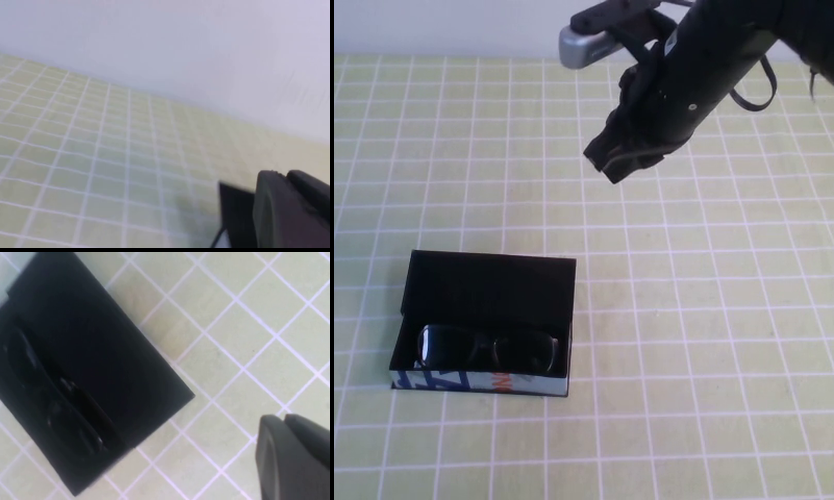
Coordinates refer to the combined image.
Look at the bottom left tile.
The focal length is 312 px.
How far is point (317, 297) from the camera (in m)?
0.279
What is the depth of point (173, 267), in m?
0.292
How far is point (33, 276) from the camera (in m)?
0.253
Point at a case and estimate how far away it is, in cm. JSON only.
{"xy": [119, 355], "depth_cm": 24.5}
